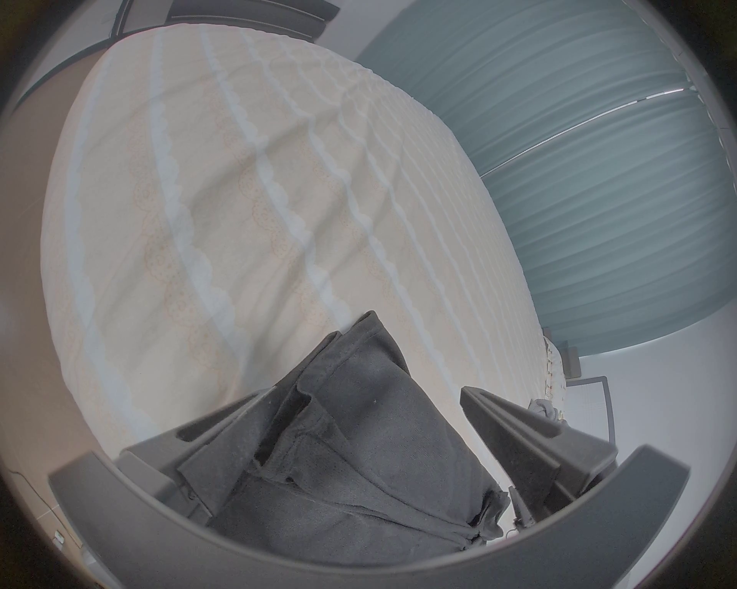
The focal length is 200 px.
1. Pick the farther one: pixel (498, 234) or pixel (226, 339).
pixel (498, 234)
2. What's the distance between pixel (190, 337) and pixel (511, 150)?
176.4 centimeters
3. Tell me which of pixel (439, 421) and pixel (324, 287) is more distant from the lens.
pixel (439, 421)
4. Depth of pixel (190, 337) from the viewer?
8.6 centimeters
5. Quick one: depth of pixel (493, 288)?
43.2 centimeters
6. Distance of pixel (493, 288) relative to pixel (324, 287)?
43.8 centimeters
